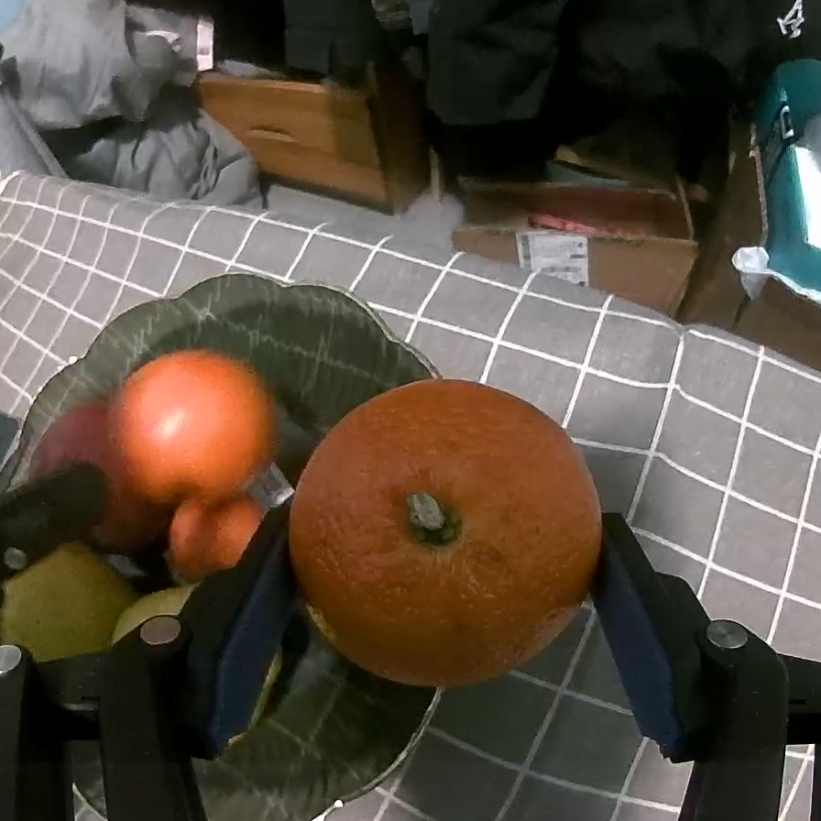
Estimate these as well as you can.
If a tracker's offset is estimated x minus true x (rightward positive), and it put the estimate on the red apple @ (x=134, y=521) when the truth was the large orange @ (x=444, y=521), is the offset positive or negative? negative
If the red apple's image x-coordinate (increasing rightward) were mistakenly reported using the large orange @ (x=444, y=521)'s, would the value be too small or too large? too large
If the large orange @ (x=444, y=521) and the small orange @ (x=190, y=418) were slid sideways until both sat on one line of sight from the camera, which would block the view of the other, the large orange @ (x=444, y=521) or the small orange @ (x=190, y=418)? the large orange
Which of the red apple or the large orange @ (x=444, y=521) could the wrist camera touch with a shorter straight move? the large orange
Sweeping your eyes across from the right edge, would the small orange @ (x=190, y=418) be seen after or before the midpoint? after
